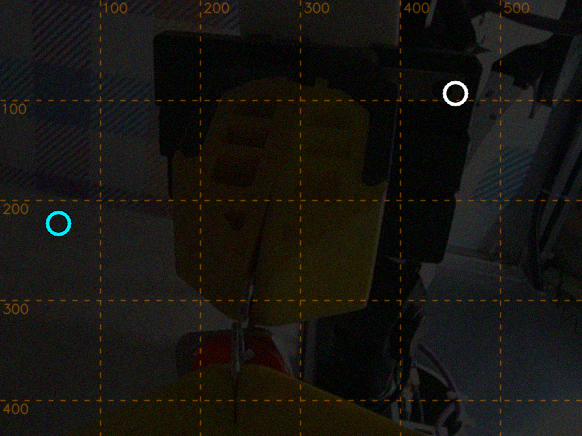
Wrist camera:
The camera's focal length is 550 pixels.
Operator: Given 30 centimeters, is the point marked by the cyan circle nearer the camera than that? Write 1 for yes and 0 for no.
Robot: 0
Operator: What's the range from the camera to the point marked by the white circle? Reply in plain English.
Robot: The image puts the point marked by the white circle at a depth of 17.0 centimeters.
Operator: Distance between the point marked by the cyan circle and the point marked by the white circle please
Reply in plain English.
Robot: The vector from the point marked by the cyan circle to the point marked by the white circle has a length of 62.1 centimeters.
